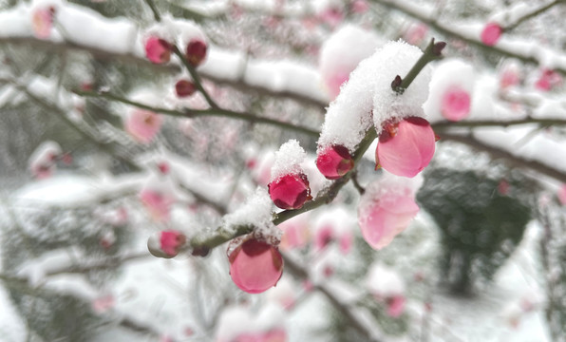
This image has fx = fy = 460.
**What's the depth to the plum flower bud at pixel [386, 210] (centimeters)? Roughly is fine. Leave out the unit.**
9

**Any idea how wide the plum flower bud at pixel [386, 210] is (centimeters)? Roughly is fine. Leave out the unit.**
1

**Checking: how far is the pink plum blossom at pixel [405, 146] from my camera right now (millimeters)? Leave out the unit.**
64

